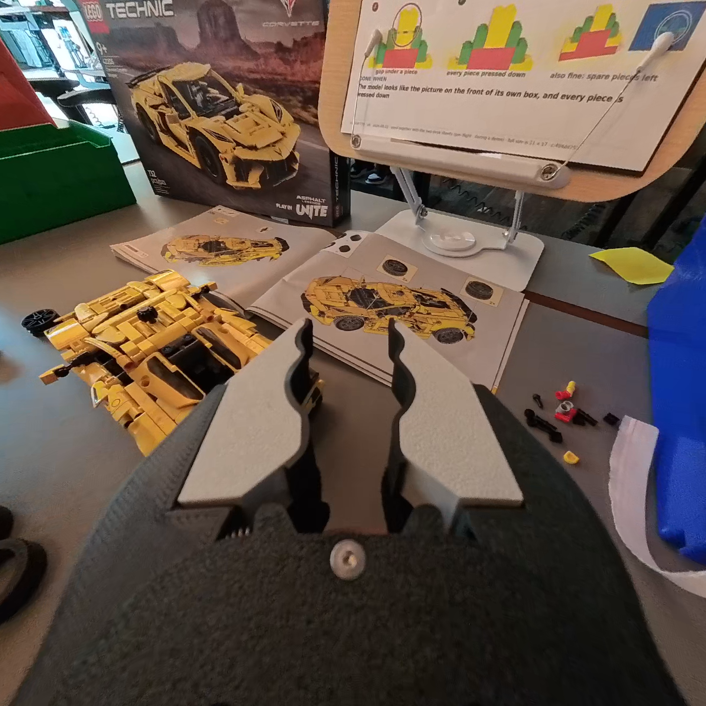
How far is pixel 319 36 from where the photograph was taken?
33.0cm

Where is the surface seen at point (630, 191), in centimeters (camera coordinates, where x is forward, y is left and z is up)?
(23.3, -21.7, 12.6)

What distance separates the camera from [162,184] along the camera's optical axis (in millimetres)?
554

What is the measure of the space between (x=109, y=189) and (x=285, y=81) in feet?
1.231

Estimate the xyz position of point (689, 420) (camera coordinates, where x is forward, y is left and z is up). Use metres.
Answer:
(0.193, -0.218, -0.044)

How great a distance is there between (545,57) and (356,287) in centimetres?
24.4

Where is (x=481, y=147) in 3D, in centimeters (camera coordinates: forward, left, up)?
(27.1, -11.6, 18.5)

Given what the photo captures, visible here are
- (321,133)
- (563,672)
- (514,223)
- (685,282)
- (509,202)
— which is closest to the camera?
(563,672)

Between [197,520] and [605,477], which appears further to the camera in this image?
[605,477]

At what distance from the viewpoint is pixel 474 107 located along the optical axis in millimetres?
267

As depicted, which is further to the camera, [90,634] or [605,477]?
[605,477]

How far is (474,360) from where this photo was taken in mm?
286

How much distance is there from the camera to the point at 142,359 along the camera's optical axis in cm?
21.3

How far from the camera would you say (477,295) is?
0.346m

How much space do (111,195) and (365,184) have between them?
2.128 meters

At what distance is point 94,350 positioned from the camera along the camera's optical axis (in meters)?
0.248

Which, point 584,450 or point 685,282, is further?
point 685,282

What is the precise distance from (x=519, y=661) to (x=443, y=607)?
0.41 inches

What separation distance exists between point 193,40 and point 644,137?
50.6cm

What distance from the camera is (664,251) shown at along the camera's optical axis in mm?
1710

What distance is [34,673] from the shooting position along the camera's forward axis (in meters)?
0.042

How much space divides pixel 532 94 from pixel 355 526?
35.8cm

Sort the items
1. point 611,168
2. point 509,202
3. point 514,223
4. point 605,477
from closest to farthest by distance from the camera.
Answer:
1. point 605,477
2. point 611,168
3. point 514,223
4. point 509,202
